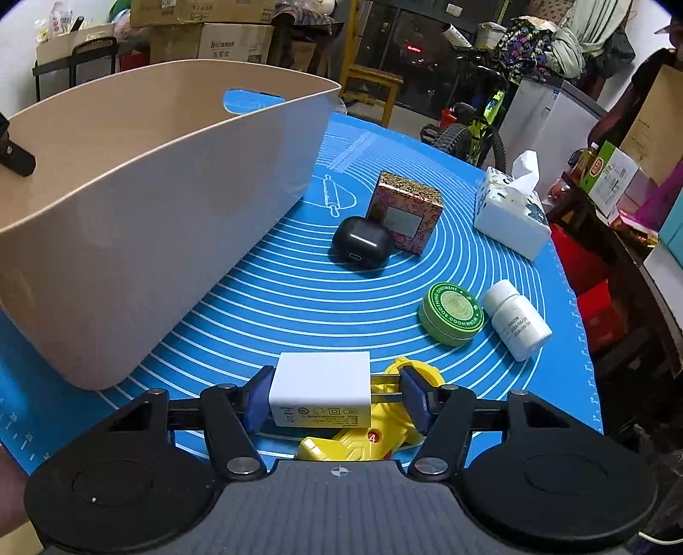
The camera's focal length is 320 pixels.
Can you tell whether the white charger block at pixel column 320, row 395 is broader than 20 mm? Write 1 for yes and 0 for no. 1
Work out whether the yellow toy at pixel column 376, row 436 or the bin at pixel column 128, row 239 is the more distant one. The yellow toy sits farther back.
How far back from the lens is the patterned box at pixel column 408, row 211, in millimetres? 256 mm or so.
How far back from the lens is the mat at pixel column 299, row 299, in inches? Approximately 8.6 in.
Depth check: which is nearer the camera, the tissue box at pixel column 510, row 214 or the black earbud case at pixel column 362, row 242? The black earbud case is closer to the camera.
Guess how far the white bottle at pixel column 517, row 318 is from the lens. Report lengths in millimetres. Approximately 214 mm.
